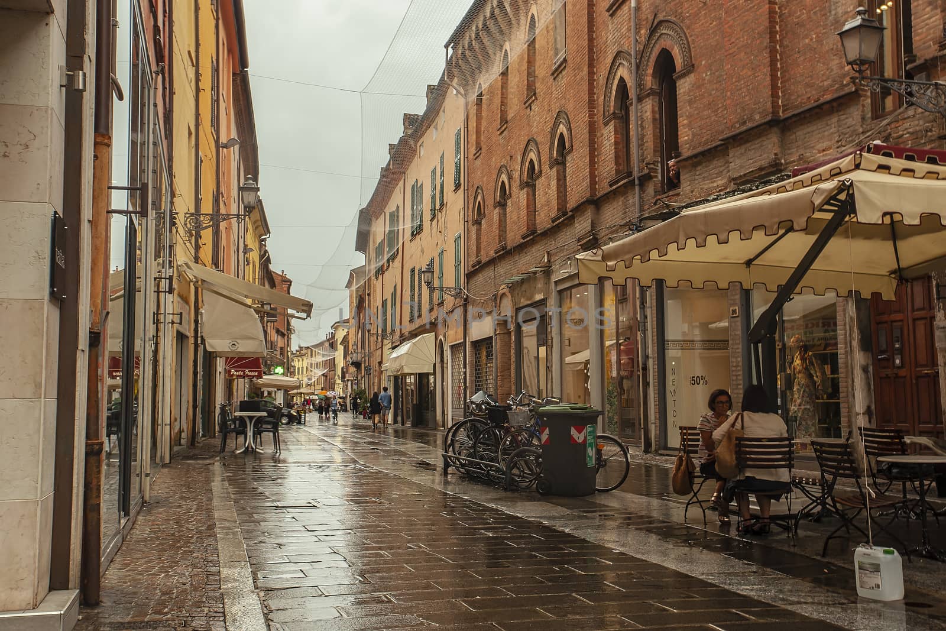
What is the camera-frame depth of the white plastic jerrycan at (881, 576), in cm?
517.2
